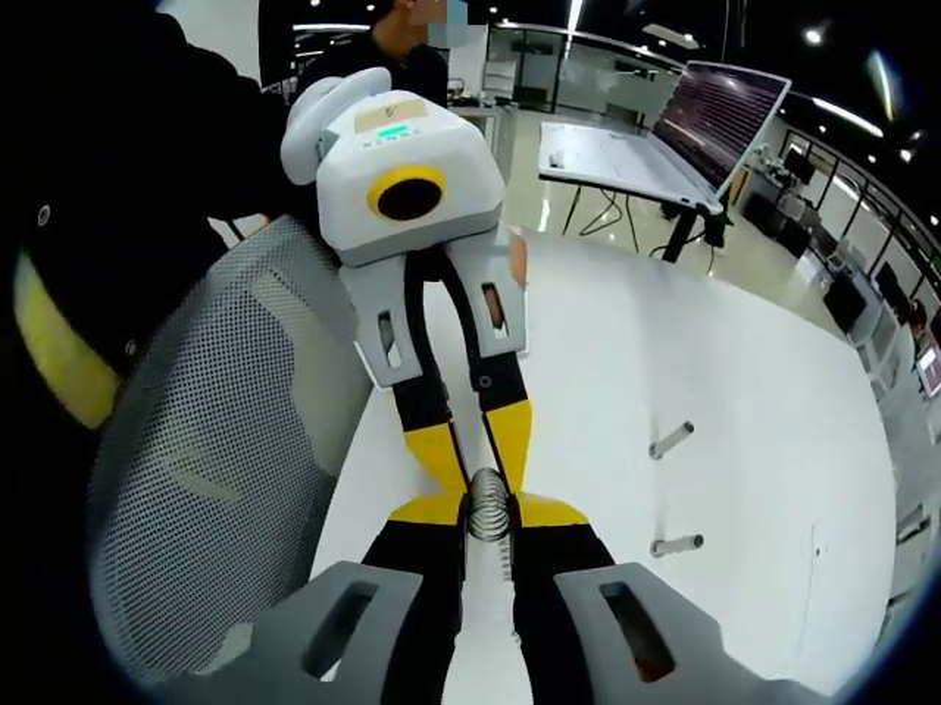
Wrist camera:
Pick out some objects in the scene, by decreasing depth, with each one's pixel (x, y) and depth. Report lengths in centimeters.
1. small metal cylinder: [656, 450]; 24.6 cm
2. small metal cylinder: [659, 548]; 19.1 cm

